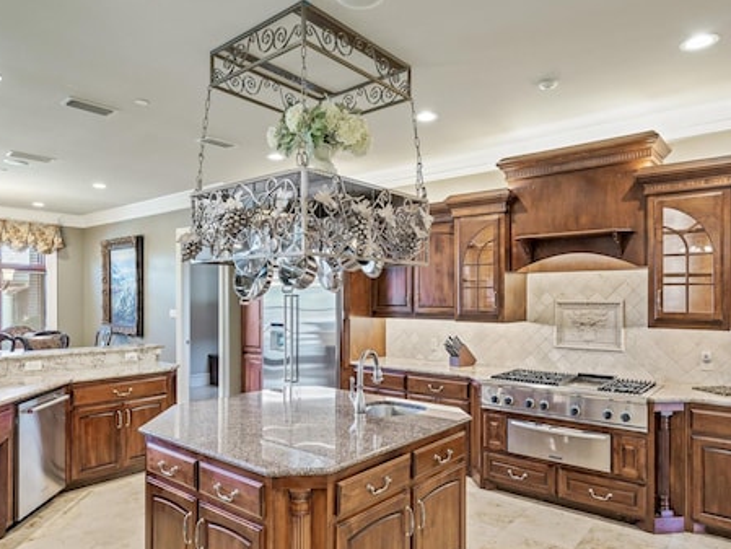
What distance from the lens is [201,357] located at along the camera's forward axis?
25.2 ft

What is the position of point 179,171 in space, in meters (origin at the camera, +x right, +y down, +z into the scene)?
(-2.00, -1.10, 5.74)

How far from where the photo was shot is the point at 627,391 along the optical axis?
345 centimetres

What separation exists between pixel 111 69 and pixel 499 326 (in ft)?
11.7

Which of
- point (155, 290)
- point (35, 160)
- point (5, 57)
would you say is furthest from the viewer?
point (155, 290)

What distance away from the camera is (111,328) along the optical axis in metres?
7.78

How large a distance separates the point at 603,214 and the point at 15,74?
157 inches

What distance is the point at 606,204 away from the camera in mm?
3915

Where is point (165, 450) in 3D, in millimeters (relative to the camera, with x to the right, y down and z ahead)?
(-909, 802, 2348)

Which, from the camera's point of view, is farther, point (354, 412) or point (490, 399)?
point (490, 399)

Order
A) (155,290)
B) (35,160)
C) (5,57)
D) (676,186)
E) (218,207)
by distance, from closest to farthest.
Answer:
1. (218,207)
2. (5,57)
3. (676,186)
4. (35,160)
5. (155,290)

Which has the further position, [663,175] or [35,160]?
[35,160]

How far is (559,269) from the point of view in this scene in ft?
14.3

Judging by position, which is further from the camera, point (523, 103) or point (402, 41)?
point (523, 103)

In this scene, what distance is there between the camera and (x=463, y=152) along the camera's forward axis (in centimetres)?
489

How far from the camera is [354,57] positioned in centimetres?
299

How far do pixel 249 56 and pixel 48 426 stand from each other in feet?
9.44

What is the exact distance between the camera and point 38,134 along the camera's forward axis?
14.3 feet

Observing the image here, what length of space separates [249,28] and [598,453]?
334 centimetres

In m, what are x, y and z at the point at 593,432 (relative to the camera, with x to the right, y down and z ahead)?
(1.56, 1.08, 3.53)

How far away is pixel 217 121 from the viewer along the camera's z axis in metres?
4.10

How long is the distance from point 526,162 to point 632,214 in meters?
0.89

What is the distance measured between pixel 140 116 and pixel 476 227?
2792 mm
